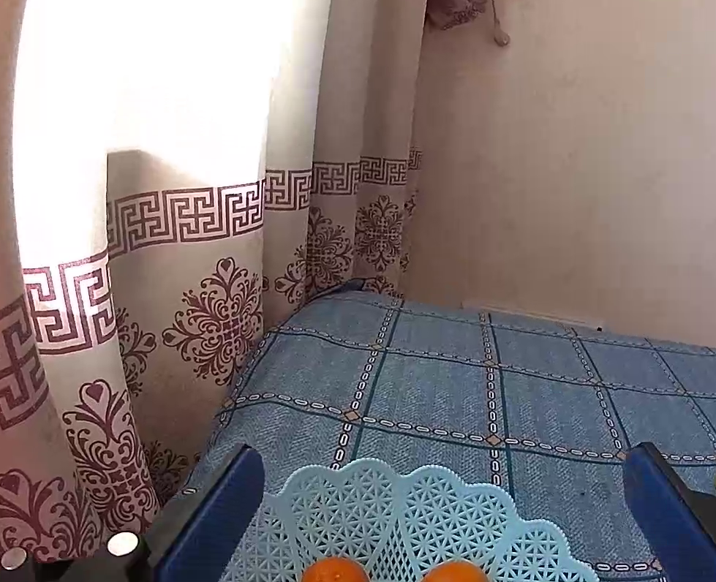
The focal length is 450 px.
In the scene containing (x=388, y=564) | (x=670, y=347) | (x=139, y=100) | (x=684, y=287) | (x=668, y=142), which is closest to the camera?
(x=388, y=564)

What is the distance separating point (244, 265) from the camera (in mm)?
450

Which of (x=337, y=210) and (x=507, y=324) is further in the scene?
(x=337, y=210)

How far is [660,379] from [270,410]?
0.472 metres

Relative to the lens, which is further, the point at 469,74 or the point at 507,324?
the point at 469,74

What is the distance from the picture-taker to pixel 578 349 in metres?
0.544

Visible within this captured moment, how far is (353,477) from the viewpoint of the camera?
26.2cm

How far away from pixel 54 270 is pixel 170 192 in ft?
0.670

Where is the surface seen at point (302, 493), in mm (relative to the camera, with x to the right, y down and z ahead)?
(-37, 120, 250)

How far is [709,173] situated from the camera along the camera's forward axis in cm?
94.9

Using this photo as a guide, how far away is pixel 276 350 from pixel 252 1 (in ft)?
1.231

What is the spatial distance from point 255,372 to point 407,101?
1.908ft

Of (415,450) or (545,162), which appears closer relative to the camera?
(415,450)

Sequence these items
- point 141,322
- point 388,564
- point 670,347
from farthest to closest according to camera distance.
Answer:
point 670,347 > point 141,322 > point 388,564

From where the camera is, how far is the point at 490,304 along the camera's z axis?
125.4 cm

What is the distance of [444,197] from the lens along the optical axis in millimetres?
1198

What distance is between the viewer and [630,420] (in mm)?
391

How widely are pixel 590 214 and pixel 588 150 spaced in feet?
0.582

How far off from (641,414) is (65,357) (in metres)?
0.512

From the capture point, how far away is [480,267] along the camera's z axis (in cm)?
123.0

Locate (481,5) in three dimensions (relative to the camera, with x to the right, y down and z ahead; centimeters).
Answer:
(25.1, -66.7, 86.3)

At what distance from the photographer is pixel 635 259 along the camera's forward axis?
1.089 meters

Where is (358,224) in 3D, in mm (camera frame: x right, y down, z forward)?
(-2, -129, 876)
